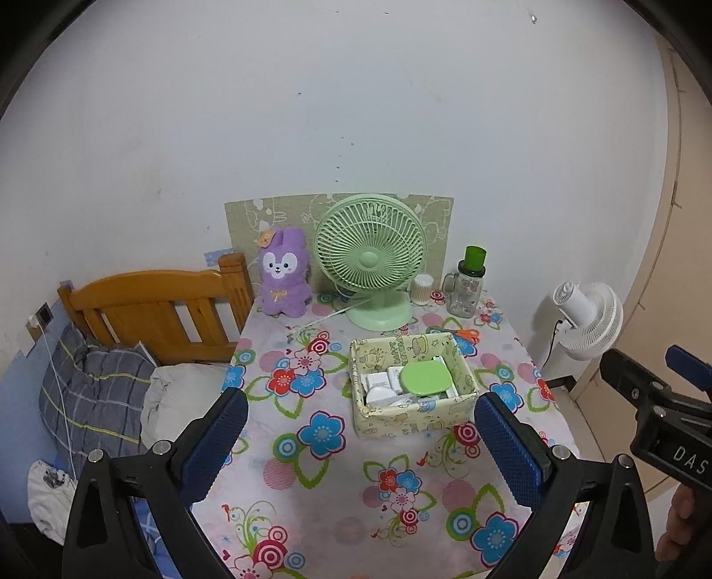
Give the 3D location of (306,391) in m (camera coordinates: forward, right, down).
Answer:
(0.511, -0.103, 0.156)

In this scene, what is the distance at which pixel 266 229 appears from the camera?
0.660m

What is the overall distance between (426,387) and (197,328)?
2.455ft

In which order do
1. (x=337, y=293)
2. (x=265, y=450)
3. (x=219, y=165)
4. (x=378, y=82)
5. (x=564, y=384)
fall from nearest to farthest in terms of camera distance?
(x=265, y=450), (x=378, y=82), (x=219, y=165), (x=337, y=293), (x=564, y=384)

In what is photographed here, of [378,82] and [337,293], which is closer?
[378,82]

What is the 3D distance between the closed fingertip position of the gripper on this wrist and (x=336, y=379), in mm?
421

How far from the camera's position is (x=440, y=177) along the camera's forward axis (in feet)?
1.991

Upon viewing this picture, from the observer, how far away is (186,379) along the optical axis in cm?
57.9

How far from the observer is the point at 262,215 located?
2.089 ft

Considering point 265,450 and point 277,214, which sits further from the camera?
point 277,214

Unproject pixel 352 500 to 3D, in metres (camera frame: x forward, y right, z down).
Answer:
(0.343, -0.010, 0.285)

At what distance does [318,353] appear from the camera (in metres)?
0.594

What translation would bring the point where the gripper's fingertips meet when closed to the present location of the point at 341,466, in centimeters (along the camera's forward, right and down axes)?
(26.0, -2.8, 21.5)

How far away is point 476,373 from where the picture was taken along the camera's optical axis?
54.0 cm

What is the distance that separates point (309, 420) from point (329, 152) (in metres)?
0.573

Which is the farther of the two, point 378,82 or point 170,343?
point 170,343

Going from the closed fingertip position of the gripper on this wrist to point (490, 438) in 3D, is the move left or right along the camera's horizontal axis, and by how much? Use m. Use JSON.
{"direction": "right", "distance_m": 0.052}

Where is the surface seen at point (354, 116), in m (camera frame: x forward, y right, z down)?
(0.506, -0.010, -0.441)

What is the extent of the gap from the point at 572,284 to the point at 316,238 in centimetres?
77.5

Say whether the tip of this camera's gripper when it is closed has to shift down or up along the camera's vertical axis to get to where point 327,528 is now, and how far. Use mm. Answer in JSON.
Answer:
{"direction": "down", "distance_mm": 281}

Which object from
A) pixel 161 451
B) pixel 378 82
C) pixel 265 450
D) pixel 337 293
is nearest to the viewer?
pixel 161 451

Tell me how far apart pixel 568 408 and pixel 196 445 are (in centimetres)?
175.3

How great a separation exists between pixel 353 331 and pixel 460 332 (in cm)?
26.6

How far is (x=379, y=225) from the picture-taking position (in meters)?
0.452

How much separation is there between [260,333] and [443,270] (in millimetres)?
536

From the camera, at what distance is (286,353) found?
59.1cm

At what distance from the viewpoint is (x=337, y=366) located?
0.565 m
